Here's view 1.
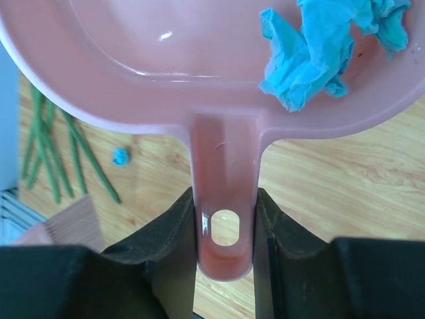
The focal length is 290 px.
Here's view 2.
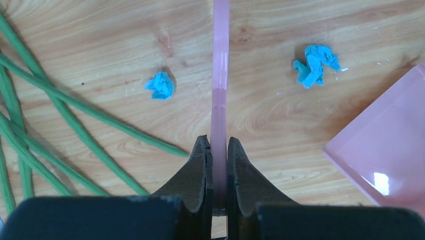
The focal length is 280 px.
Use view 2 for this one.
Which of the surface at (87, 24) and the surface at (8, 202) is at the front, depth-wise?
the surface at (87, 24)
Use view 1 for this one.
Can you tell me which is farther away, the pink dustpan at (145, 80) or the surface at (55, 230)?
the surface at (55, 230)
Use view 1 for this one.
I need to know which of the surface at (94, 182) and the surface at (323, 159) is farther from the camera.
the surface at (94, 182)
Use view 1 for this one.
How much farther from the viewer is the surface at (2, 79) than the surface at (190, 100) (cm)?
53.0 cm
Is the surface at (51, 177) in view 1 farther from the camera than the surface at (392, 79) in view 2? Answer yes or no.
yes
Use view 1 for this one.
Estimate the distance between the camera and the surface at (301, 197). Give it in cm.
39.3 cm
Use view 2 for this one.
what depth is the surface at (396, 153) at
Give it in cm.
32.9 cm
